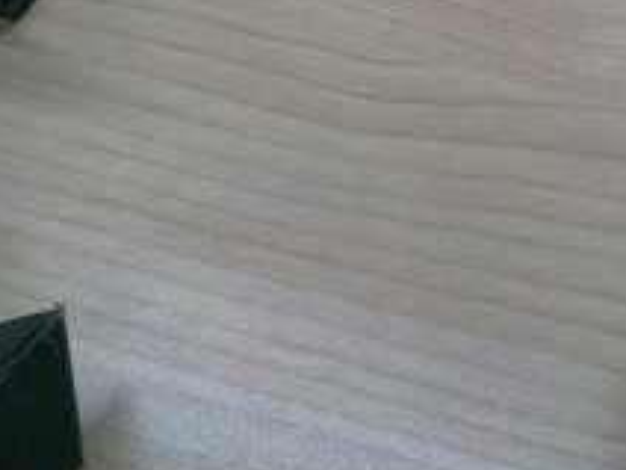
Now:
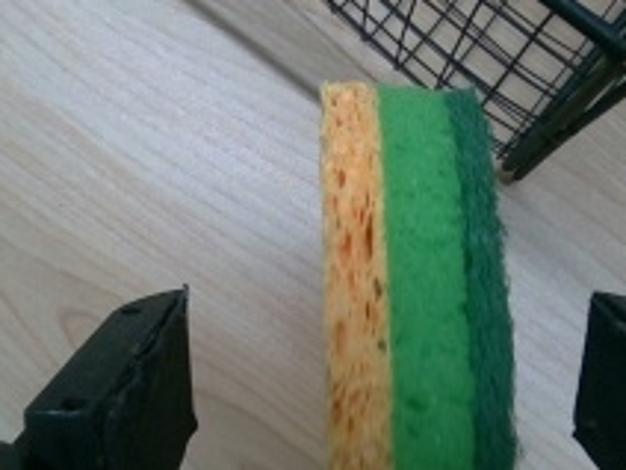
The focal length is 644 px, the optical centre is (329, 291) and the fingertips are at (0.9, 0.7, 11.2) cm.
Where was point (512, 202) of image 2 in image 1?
[10, 48]
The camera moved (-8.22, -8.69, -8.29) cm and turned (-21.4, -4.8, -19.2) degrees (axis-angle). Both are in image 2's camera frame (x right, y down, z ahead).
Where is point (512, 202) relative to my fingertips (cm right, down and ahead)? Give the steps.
In image 1: (10, 48)
Lens distortion: small
With the camera's turn undone = (10, 48) rotated by (21.4, 4.8, 19.2) degrees = (160, -388)
Parallax in y = -388 - 202 = -590 px
Pixels from centre = -388 - 291 = -679 px
Depth = (focal length * move down - pixels from centre * move ahead) / parallax = (644 * (-8.69) - (-679) * (-8.29)) / (-590) = (-5596.36 - 5628.91) / (-590) = -11225.27 / (-590) = 19.0 cm
Right of the camera = (x - centre x) * depth / focal length = (512 - 329) * 19.0 / 644 = 5.4 cm
Down from the camera = (y - centre y) * depth / focal length = (202 - 291) * 19.0 / 644 = -2.6 cm
From the fingertips = (right, down, depth) - fingertips = (5.4, -2.6, 19.0) - (0.9, 0.7, 11.2) = (4.5, -3.3, 7.8) cm
Is that point where the fingertips would close? no
